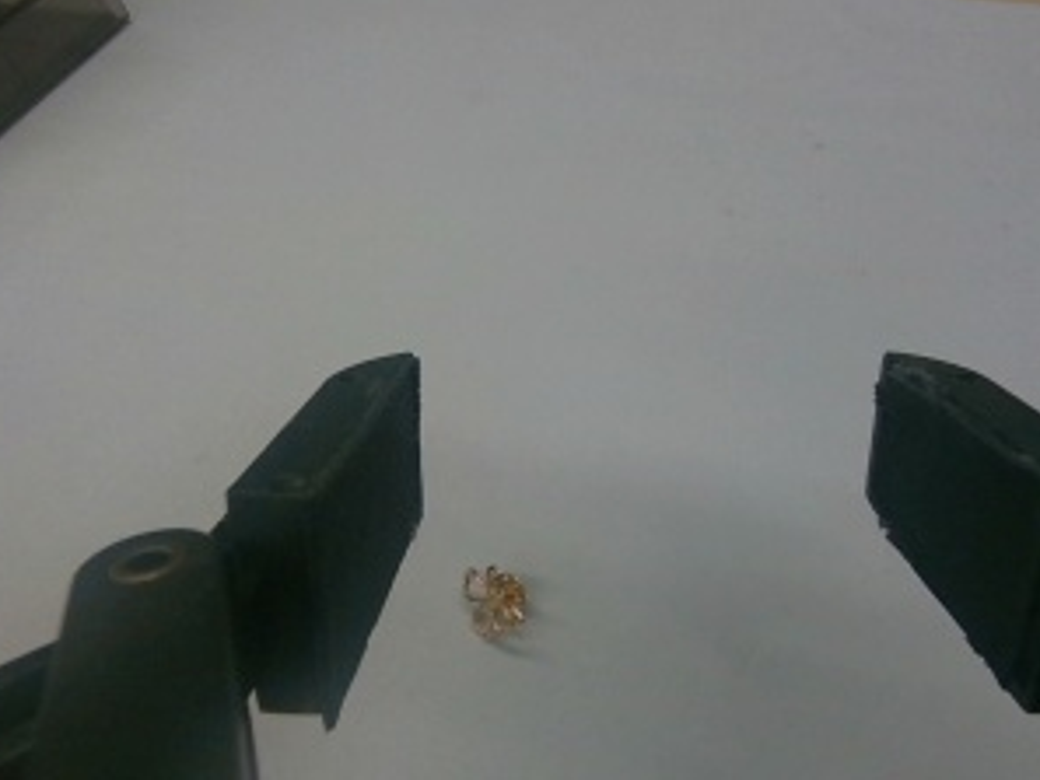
<question>What's the minimum gripper opening that fits around the small gold trinket at (495, 603), in millimeters?</question>
<answer>15 mm.</answer>
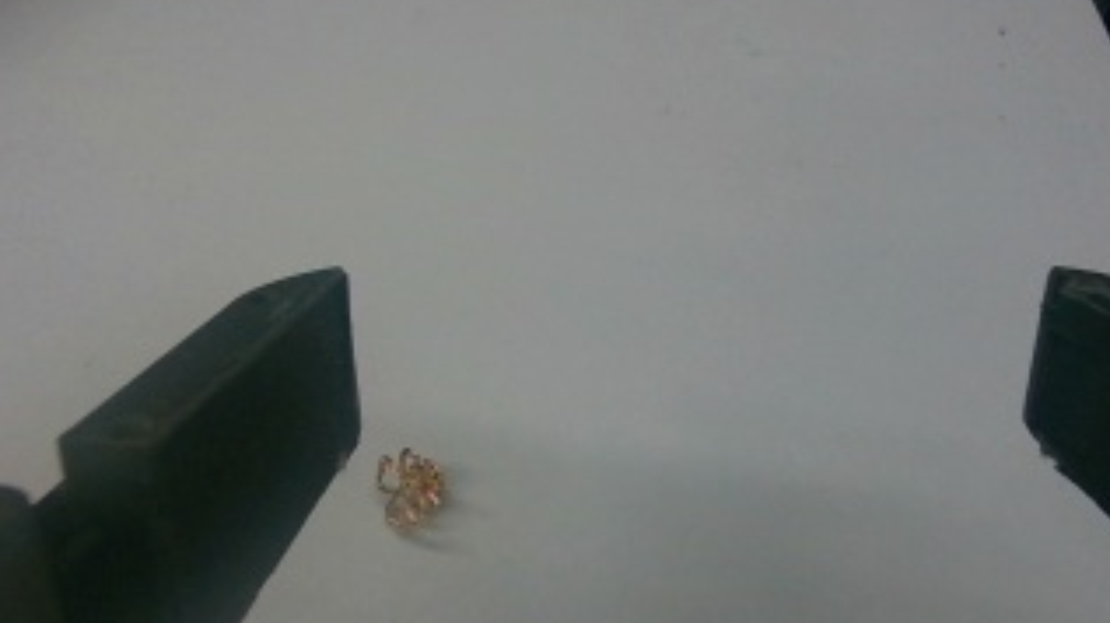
<question>What's the minimum gripper opening that fits around the trinket at (411, 488), in millimeters?</question>
<answer>14 mm.</answer>
